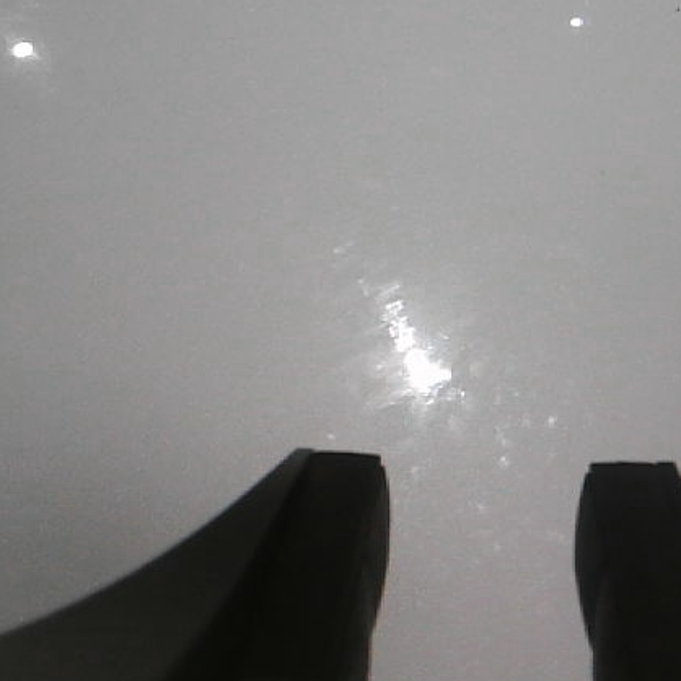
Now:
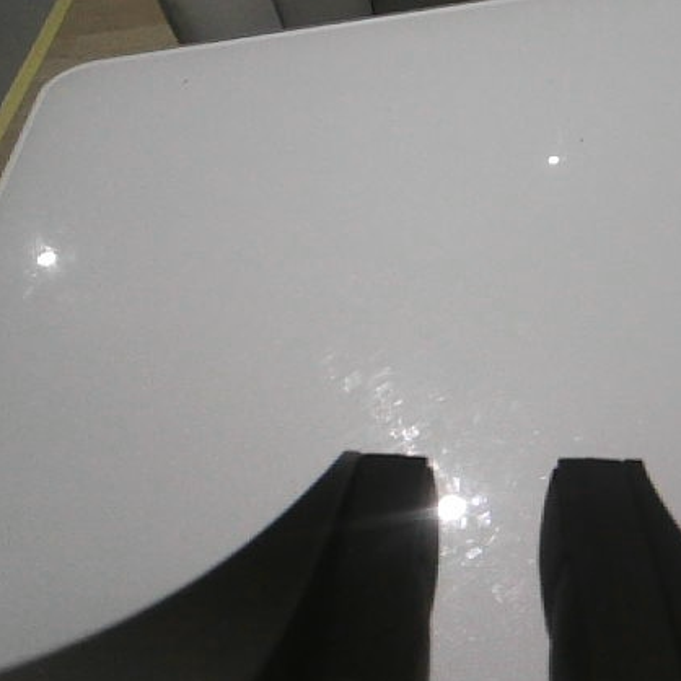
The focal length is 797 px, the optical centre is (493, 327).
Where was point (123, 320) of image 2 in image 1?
[65, 163]
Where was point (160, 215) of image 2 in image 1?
[126, 29]
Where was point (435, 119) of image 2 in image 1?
out of view
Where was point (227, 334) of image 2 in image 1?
[197, 203]
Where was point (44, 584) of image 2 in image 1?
out of view
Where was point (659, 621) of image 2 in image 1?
on the gripper
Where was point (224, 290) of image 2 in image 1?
[199, 143]
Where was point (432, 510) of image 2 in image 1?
on the gripper
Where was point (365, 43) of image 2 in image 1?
out of view
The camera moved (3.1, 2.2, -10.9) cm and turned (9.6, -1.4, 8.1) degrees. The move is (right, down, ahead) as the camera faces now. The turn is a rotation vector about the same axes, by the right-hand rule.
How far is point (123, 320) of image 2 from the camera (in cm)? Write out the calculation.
Match in image 1: (65, 163)
Lens distortion: small
With the camera's turn undone = (65, 163) rotated by (-9.6, 1.4, -8.1) degrees = (86, 358)
Disparity in y = 358 - 320 = 38 px
Pixels from centre = 358 - 327 = 31 px
Depth = (focal length × move down - pixels from centre × move ahead) / disparity = (797 × 2.2 - 31 × (-10.9)) / 38 = (1753.4 - (-337.9)) / 38 = 2091.3 / 38 = 55.0 cm
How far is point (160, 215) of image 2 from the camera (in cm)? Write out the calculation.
Match in image 1: (126, 29)
Lens distortion: small
With the camera's turn undone = (126, 29) rotated by (-9.6, 1.4, -8.1) degrees = (137, 225)
Disparity in x = 137 - 160 = -23 px
Pixels from centre = 137 - 493 = -356 px
Depth = (focal length × move right - pixels from centre × move ahead) / disparity = (797 × 3.1 - (-356) × (-10.9)) / (-23) = (2470.7 - 3880.4) / (-23) = -1409.7 / (-23) = 61.3 cm
